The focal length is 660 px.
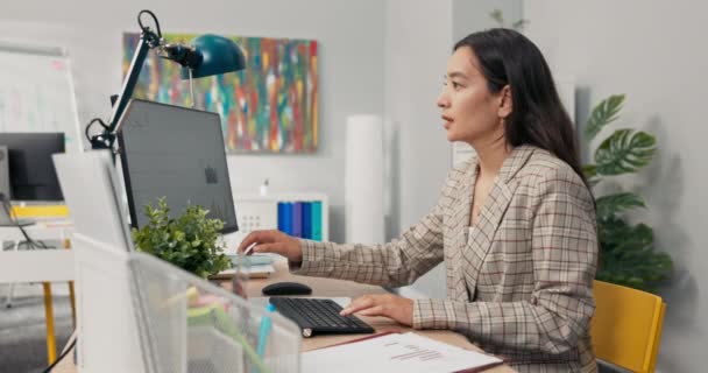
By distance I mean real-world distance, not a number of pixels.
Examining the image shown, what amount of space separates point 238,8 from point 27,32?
1408mm

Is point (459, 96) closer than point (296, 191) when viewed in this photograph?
Yes

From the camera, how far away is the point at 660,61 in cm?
255

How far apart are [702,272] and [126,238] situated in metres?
2.34

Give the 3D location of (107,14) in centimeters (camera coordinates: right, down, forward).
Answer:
(-168, -117, 453)

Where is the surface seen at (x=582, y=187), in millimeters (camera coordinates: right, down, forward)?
(428, 1, 1242)

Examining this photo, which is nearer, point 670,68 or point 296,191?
point 670,68

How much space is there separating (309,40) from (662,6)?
273 centimetres

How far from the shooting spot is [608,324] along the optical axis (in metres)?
1.27

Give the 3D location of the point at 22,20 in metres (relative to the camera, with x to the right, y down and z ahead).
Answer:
(-2.21, -1.11, 4.43)

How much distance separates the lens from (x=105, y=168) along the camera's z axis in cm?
47

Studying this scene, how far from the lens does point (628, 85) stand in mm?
2746

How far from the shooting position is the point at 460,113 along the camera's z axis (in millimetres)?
1400

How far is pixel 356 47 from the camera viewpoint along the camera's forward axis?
491cm

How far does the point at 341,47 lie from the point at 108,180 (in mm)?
4526

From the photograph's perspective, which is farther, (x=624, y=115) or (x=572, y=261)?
(x=624, y=115)

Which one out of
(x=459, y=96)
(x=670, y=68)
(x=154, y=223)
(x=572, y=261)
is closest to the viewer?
(x=154, y=223)

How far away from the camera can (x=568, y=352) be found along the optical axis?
1.20 meters

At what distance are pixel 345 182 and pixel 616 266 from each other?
2695 mm

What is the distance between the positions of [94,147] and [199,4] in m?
3.49

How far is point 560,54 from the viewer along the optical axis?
10.9ft

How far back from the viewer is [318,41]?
191 inches

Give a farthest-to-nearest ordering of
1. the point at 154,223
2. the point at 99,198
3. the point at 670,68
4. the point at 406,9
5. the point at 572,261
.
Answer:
the point at 406,9
the point at 670,68
the point at 572,261
the point at 154,223
the point at 99,198
